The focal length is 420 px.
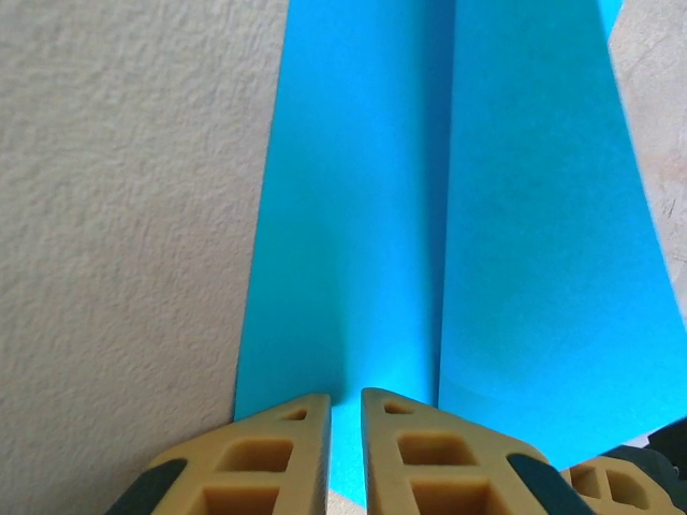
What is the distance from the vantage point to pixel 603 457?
13.4cm

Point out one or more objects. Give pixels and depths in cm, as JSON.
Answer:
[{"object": "table", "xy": [119, 237], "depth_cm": 5.3}]

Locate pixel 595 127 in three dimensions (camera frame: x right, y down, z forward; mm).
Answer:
(47, -23, 75)

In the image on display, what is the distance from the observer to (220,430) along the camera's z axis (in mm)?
73

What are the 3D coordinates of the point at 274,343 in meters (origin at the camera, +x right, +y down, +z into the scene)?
(-0.012, 0.016, 0.076)

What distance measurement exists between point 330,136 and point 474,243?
4.3cm

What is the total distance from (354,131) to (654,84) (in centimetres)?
15.0

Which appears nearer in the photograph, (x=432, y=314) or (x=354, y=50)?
(x=354, y=50)

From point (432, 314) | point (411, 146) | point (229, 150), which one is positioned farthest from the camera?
point (432, 314)

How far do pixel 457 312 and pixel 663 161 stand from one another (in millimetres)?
173

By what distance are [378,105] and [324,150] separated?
0.044 ft

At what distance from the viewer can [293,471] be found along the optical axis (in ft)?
0.199

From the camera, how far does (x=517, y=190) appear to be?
84mm

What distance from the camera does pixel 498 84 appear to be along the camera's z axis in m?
0.079

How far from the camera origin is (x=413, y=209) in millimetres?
89

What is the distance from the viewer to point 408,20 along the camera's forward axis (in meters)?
0.071

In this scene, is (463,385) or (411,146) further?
(463,385)

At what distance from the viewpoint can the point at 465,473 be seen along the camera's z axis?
5.9 cm
